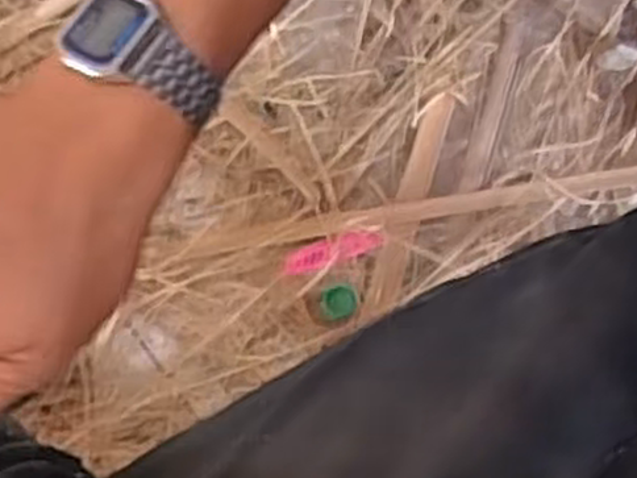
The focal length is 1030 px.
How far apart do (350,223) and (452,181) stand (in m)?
0.101

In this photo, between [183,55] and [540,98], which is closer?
[183,55]

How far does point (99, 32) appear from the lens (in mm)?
346

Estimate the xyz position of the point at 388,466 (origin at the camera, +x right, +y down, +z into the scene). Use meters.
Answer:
(0.031, 0.099, 0.449)

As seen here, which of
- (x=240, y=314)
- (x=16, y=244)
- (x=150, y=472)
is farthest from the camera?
(x=240, y=314)

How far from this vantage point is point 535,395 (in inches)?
18.30

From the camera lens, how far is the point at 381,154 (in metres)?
0.940

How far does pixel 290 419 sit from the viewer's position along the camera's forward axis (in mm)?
471

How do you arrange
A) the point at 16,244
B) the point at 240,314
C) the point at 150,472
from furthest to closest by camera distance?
the point at 240,314
the point at 150,472
the point at 16,244

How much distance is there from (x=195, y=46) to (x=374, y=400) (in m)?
0.193

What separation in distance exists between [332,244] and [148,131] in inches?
22.30

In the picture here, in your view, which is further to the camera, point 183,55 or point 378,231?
point 378,231

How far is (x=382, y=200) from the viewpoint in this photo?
3.018 feet

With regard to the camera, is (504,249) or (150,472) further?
(504,249)

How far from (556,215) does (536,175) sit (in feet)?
0.129

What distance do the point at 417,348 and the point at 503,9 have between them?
58.1cm

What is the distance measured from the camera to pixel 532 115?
95.6 cm

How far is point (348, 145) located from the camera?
0.942 metres

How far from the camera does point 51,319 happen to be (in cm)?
34.2

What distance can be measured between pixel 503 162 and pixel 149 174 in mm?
631

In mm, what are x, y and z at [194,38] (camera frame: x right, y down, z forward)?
(-42, -67, 347)

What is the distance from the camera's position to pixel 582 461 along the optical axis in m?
0.477

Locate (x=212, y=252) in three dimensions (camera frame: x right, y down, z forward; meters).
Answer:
(-0.093, 0.012, 0.906)
